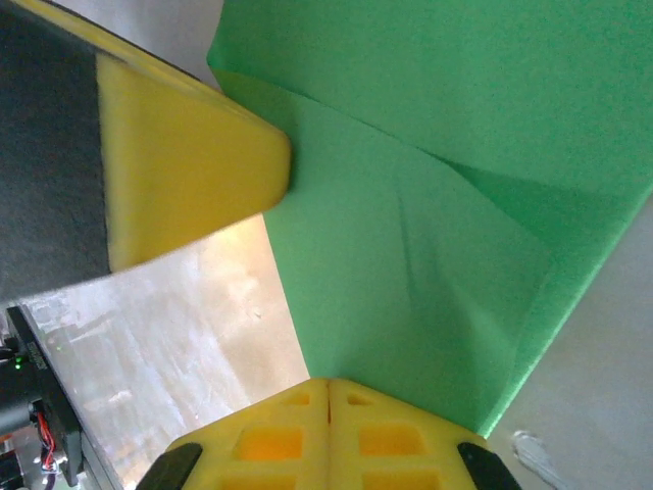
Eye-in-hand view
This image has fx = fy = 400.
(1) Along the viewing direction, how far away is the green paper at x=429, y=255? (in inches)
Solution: About 2.8 inches from the camera.
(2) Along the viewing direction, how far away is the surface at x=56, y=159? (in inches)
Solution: About 2.4 inches from the camera.
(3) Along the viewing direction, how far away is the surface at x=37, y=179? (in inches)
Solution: About 2.5 inches from the camera.
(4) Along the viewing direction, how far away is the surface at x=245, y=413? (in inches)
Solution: About 2.9 inches from the camera.
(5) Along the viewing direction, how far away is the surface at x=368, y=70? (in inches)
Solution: About 2.9 inches from the camera.
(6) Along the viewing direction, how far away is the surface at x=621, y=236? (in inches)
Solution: About 2.0 inches from the camera.
